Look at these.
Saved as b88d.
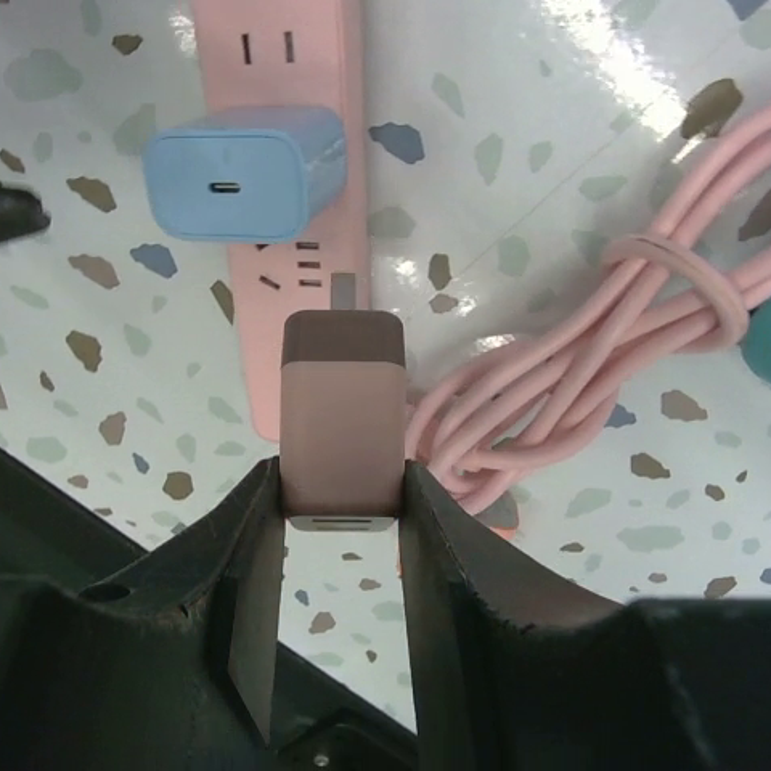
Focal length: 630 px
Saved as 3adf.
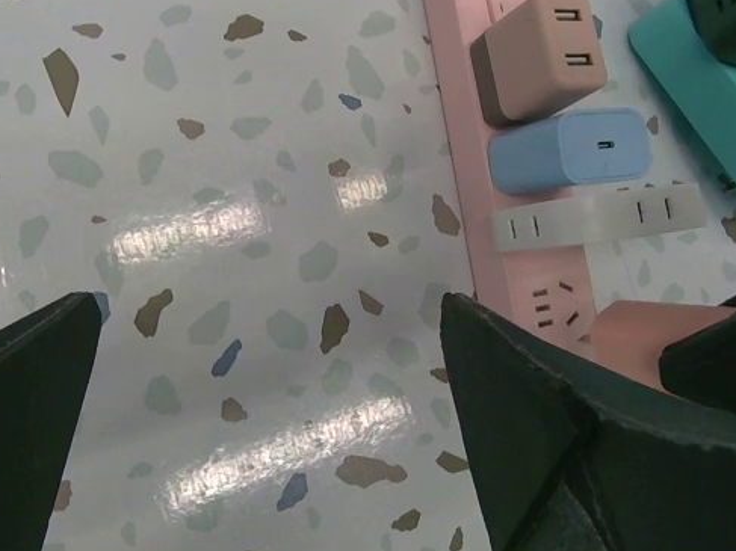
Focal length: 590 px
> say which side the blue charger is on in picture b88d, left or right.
left
